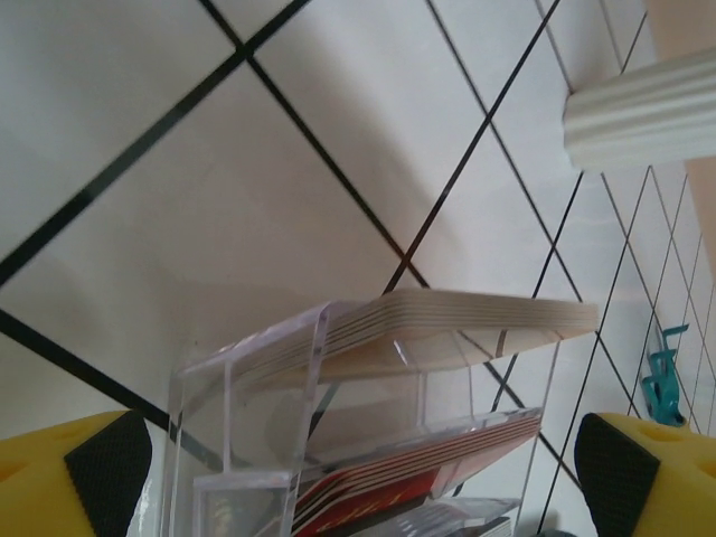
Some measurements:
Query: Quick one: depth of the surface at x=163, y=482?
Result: 12.2 centimeters
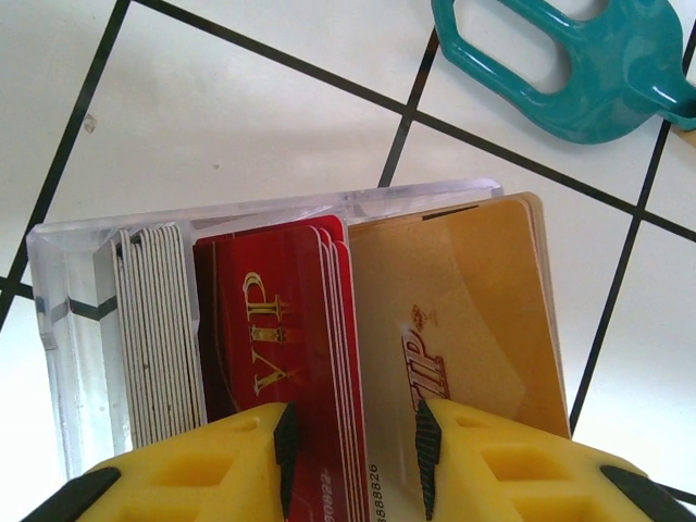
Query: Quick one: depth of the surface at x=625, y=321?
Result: 16.7 centimeters
